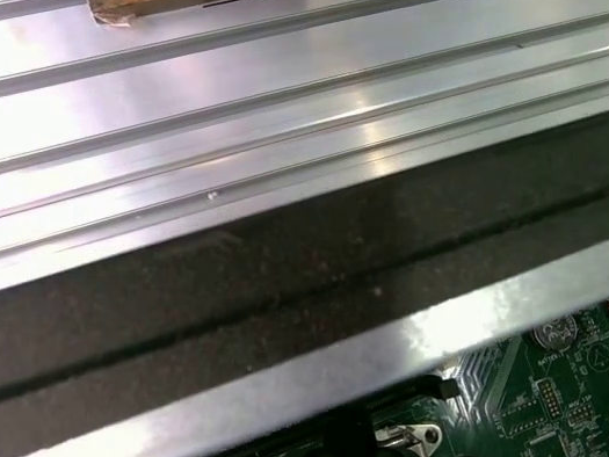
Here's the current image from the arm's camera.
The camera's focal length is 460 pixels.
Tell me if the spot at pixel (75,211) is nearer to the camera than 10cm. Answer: No.
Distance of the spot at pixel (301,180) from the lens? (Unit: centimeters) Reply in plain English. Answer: Measured from the camera, the spot at pixel (301,180) is 22.5cm away.
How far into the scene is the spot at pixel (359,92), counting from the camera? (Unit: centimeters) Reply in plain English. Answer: The estimated depth of the spot at pixel (359,92) from the camera is 23.5cm.
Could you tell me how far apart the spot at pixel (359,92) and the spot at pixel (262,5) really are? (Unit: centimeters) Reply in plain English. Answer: Going straight from the spot at pixel (359,92) to the spot at pixel (262,5) covers 6.8cm.
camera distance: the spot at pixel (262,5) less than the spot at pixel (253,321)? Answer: No.
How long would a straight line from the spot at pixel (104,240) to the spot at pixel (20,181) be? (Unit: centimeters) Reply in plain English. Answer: The actual distance between the spot at pixel (104,240) and the spot at pixel (20,181) is close to 4.6cm.
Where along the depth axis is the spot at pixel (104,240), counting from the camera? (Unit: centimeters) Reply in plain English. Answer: The spot at pixel (104,240) sits 21.2cm from the camera.
